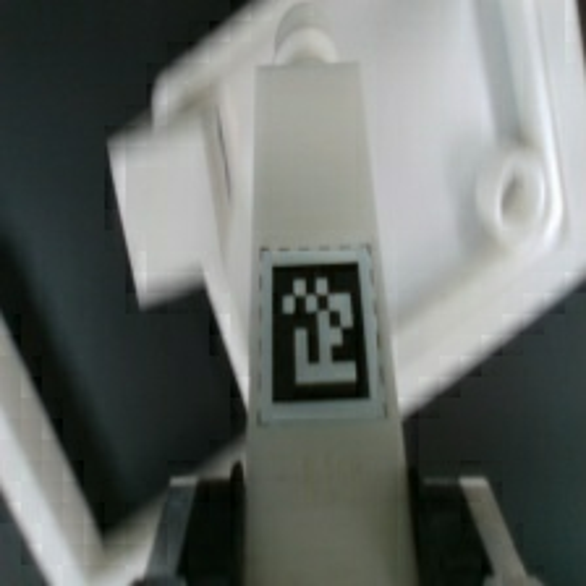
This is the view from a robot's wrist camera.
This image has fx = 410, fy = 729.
In camera coordinates, point 187,435 has a depth of 12.1 in.
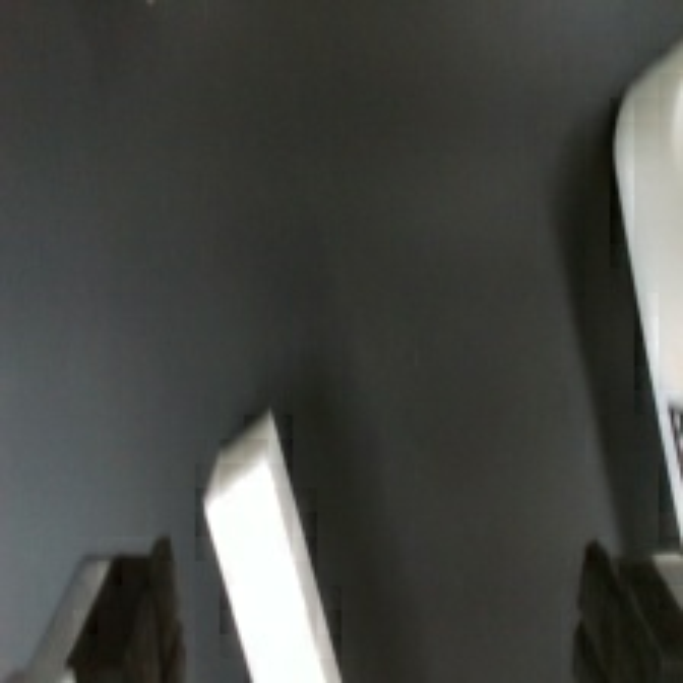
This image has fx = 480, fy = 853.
In camera coordinates, point 550,404 has a depth of 7.2 in.
